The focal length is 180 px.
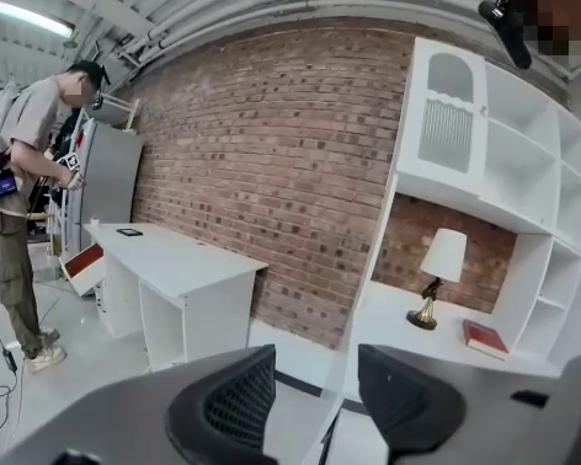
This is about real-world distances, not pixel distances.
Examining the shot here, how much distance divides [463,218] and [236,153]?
1341 mm

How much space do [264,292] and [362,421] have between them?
34.39 inches

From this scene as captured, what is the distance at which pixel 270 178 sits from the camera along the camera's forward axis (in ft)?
3.516

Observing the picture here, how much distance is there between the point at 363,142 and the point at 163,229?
5.102ft

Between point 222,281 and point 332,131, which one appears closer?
point 222,281

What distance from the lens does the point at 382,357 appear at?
7.9cm

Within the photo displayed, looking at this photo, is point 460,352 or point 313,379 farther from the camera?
point 313,379

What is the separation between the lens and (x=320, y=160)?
3.143 feet

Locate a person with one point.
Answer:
(28, 212)

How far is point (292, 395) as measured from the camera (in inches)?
35.61

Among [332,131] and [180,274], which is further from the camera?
[332,131]

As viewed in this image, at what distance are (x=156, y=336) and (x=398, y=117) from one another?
167.0 cm

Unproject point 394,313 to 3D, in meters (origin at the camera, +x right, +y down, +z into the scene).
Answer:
(0.426, 0.330, 0.648)

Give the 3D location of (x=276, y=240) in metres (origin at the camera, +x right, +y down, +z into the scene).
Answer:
(-0.081, 0.044, 1.057)

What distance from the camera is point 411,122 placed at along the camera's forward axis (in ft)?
1.666

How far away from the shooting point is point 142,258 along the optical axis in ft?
2.399

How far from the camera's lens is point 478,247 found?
25.51 inches

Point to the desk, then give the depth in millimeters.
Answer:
(401, 331), 509 millimeters

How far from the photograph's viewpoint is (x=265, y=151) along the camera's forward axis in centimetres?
108.5
